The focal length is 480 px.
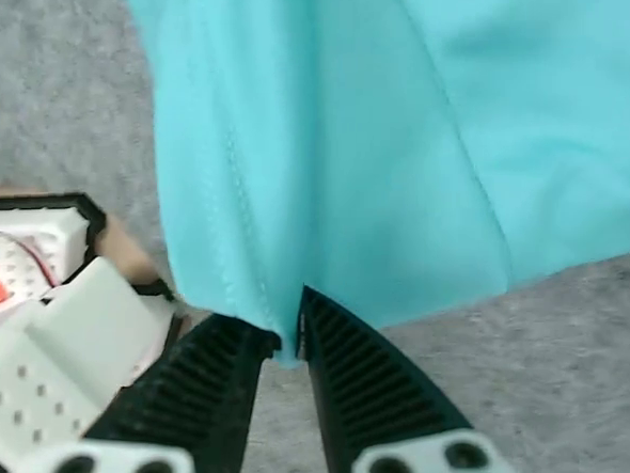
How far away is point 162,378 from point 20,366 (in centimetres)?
8.1

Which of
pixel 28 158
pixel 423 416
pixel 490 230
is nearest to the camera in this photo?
pixel 423 416

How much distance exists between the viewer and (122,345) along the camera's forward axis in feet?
0.618

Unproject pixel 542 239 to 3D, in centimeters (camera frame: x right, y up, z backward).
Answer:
(7.9, -0.1, -16.9)

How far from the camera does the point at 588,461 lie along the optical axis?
0.774ft

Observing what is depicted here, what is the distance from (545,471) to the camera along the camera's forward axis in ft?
0.810

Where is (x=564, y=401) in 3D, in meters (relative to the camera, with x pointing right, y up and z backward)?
(0.112, -0.074, -0.218)

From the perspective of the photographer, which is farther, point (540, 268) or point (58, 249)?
point (58, 249)

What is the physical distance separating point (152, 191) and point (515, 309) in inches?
6.18

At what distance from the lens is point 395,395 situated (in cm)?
9.3

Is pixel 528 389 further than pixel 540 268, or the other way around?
pixel 528 389

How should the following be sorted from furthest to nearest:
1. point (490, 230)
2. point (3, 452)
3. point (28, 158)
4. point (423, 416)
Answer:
point (28, 158) > point (490, 230) > point (3, 452) > point (423, 416)

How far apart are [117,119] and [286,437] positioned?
0.630 ft

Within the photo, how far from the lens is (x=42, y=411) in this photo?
0.493ft

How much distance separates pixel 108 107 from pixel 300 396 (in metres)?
0.166

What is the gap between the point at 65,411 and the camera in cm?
15.7

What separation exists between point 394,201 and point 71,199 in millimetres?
141

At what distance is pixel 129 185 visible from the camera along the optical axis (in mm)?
205

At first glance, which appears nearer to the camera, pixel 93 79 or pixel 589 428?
pixel 93 79

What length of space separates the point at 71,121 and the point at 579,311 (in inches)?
8.45

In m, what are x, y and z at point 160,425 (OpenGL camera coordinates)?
(-0.027, -0.033, -0.085)

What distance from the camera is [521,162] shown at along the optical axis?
0.162 m

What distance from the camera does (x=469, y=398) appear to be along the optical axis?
23.0cm
